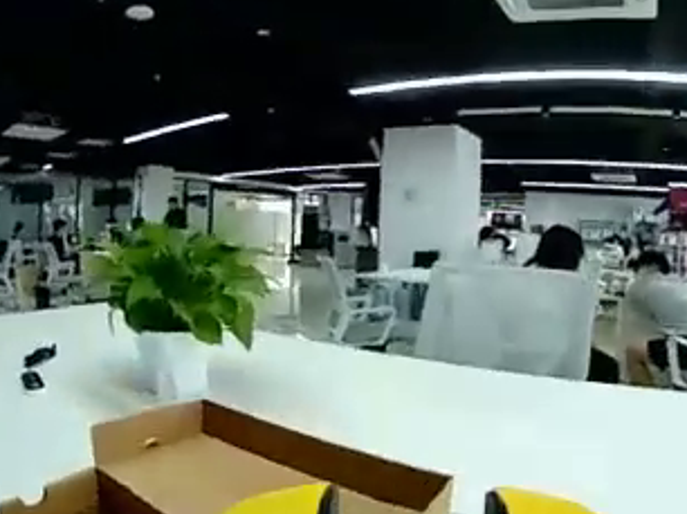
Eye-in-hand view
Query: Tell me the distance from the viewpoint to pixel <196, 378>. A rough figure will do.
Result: 87 cm
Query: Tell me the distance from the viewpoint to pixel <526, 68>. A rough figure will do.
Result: 349 cm
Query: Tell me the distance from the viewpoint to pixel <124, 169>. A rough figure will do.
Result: 552 cm
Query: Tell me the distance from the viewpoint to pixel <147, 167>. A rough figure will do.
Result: 558 cm
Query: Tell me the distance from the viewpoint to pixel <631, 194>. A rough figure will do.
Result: 437 cm
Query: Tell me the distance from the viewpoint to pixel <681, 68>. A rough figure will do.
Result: 286 cm
